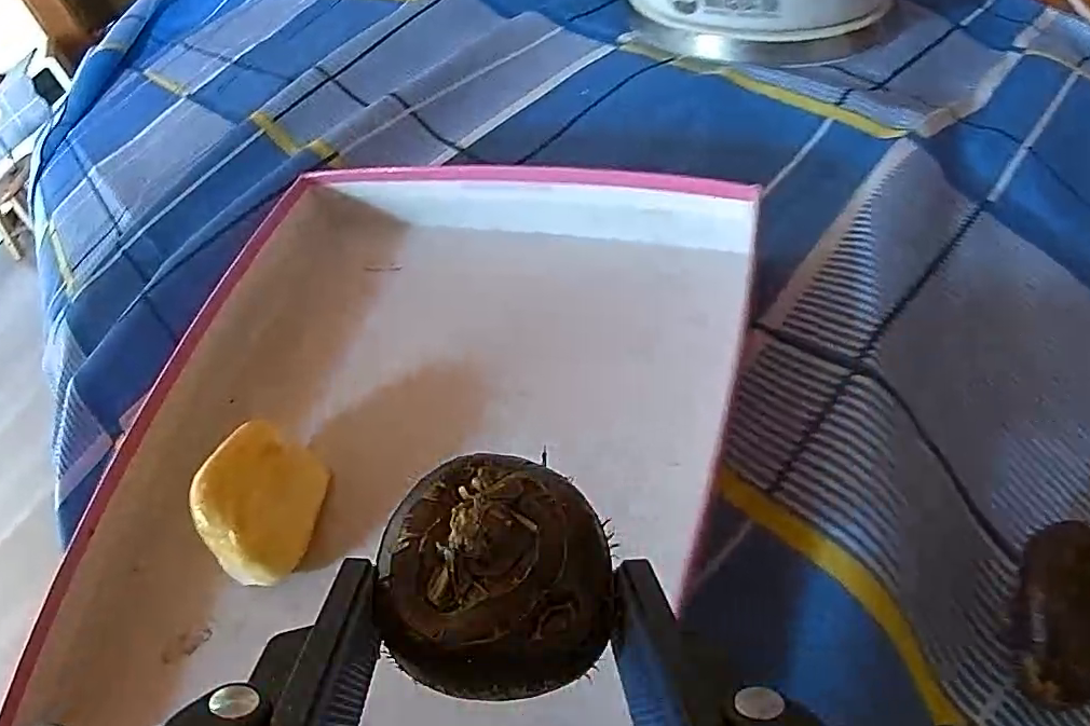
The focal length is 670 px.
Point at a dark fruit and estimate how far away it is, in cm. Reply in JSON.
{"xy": [493, 562], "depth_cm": 10.8}
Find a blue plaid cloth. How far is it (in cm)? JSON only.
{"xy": [1033, 300], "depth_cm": 17.0}
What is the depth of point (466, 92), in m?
0.318
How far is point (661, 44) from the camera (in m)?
0.304
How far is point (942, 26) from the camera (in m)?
0.265
